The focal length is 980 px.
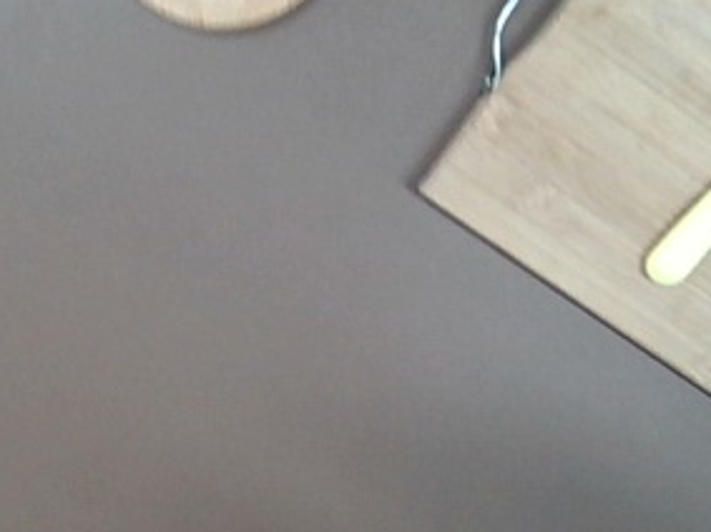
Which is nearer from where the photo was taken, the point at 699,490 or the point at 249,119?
the point at 249,119

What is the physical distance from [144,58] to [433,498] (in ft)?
0.99

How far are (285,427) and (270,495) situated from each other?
43mm

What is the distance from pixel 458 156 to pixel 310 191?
0.08 meters

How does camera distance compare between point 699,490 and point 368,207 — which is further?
point 699,490

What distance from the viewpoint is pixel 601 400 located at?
1.921 ft

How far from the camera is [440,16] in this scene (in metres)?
0.55

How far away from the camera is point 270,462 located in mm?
571

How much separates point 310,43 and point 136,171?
11.7 cm

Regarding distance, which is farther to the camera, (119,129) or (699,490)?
(699,490)

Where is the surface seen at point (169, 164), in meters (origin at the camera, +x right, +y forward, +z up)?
(-0.104, 0.543, 0.057)

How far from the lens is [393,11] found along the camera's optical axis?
545mm

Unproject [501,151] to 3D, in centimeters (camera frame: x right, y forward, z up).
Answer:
(7.4, 54.4, 5.9)

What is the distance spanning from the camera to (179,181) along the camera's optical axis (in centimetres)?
54.4

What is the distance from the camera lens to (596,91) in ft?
1.79

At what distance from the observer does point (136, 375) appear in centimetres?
55.6

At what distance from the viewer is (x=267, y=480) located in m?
0.57

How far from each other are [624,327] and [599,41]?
153 millimetres

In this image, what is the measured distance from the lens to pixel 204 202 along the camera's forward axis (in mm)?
547

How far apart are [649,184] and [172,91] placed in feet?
0.85

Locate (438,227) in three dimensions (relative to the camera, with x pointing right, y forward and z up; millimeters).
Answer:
(44, 562, 21)
